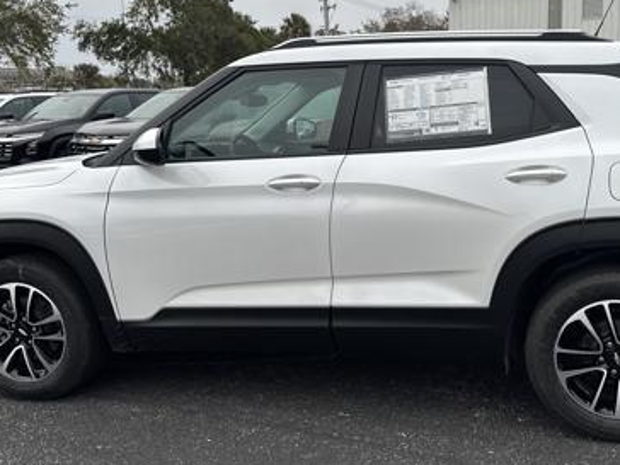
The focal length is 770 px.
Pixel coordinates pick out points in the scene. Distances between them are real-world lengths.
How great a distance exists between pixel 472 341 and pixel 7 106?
13.5m

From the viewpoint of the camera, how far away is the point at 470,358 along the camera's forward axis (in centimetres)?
350

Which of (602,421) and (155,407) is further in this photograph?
(155,407)

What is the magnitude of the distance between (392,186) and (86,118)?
1114cm

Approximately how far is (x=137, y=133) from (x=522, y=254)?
6.21 ft

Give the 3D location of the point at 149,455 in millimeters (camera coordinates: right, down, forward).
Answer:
(-695, 975, 3543)

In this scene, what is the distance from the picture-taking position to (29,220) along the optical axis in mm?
3972

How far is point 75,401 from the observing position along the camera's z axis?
13.7 ft

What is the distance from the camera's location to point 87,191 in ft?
12.8

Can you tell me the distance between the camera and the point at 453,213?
10.9 feet

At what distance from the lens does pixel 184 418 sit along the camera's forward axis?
3.90 m

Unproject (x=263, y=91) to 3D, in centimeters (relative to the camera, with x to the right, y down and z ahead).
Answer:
(-22, -68, 374)

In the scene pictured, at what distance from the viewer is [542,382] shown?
11.1 feet

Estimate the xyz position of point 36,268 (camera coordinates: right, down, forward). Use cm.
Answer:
(-135, 17, 404)

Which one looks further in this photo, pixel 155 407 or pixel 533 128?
pixel 155 407

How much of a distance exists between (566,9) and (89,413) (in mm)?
23121

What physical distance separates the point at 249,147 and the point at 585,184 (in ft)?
5.10

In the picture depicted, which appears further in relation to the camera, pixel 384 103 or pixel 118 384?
pixel 118 384

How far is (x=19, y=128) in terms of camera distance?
12.8m

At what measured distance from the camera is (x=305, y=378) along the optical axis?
14.1 feet

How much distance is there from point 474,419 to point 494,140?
4.38ft
